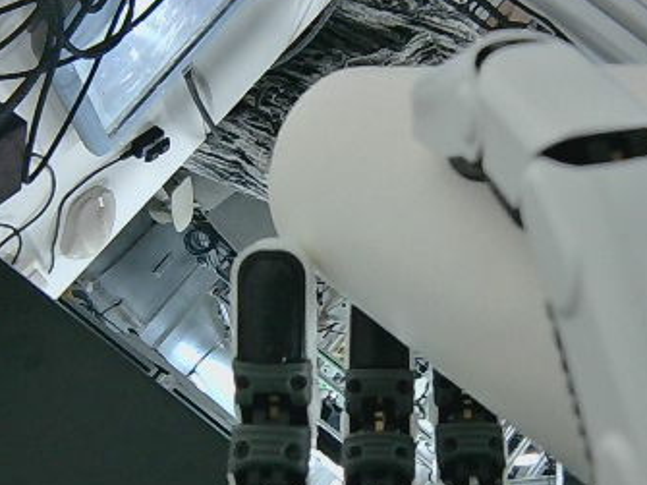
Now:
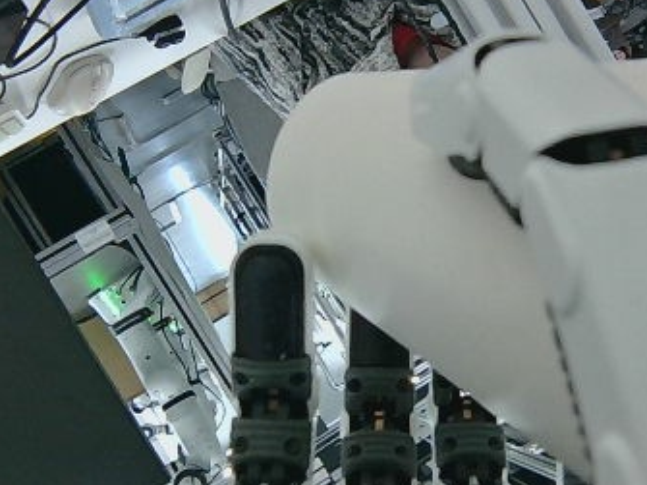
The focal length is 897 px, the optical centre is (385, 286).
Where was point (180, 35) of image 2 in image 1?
[166, 143]
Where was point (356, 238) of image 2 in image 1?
moved
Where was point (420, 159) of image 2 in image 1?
moved
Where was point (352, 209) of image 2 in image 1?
moved
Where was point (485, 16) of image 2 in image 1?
out of view
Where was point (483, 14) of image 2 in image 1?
out of view
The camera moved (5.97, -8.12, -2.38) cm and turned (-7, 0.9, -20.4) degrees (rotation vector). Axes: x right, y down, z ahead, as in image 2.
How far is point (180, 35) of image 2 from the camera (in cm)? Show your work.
Match in image 1: (166, 143)
Lens distortion: small
Without the rotation = (166, 143) rotated by (7, -0.9, 20.4) degrees = (230, -44)
Parallax in y = -44 - 35 = -79 px
Pixels from centre = -44 - 286 = -330 px
Depth = (focal length * move down - pixels from centre * move ahead) / parallax = (897 * (-8.12) - (-330) * (-2.38)) / (-79) = (-7283.64 - 785.4) / (-79) = -8069.04 / (-79) = 102.1 cm
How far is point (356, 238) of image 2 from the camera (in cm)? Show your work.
Match in image 1: it moved, so can't triangulate
Depth by eye ~ 16.1 cm
